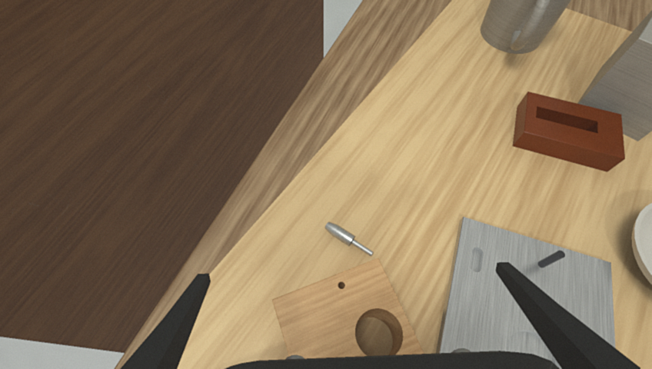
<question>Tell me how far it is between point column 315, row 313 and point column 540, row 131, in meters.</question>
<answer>0.241 m</answer>
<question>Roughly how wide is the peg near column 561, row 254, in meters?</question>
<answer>0.005 m</answer>
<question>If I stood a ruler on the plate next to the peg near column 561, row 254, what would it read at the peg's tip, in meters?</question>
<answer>0.024 m</answer>
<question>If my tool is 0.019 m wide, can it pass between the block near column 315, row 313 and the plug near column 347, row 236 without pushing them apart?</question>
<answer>no</answer>
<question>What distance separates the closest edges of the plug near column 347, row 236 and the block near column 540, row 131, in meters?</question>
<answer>0.166 m</answer>
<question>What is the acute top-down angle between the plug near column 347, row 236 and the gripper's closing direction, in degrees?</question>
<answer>37 deg</answer>
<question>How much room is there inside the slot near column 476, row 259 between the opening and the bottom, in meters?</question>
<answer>0.004 m</answer>
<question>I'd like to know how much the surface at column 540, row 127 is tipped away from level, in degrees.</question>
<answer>0 deg</answer>
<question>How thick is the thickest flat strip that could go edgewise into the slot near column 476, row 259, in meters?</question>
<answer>0.008 m</answer>
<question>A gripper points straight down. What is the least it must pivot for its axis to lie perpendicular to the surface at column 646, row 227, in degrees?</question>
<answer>44 deg</answer>
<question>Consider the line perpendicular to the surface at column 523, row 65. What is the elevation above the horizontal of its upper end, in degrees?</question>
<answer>90 deg</answer>
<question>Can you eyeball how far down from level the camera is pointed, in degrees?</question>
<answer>60 deg</answer>
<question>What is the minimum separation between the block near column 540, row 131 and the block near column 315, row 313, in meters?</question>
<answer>0.176 m</answer>
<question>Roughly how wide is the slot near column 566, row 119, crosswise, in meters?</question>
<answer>0.014 m</answer>
